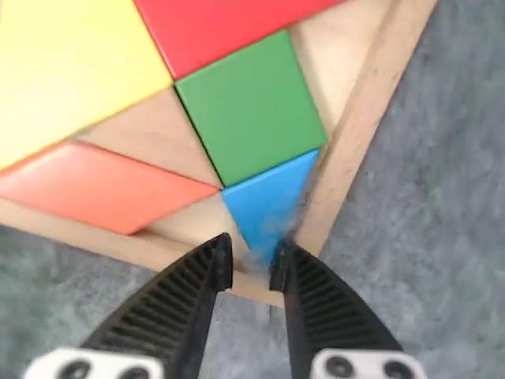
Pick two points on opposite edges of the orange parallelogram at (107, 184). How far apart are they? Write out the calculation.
Physical size: about 2.9 cm
Endpoints: (96, 226), (117, 153)
Apparent size = sqrt((117 - 96)^2 + (226 - 153)^2) = 76 px
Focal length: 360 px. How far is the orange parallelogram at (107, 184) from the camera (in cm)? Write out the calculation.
Depth = focal length * physical size / apparent size = 360 * 2.9 / 76 = 13.7 cm
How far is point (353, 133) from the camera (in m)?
0.12
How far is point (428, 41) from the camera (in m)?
0.11
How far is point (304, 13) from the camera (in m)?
0.11
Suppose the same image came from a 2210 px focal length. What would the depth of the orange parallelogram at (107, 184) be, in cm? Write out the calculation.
Depth = focal length * physical size / apparent size = 2210 * 2.9 / 76 = 84.3 cm
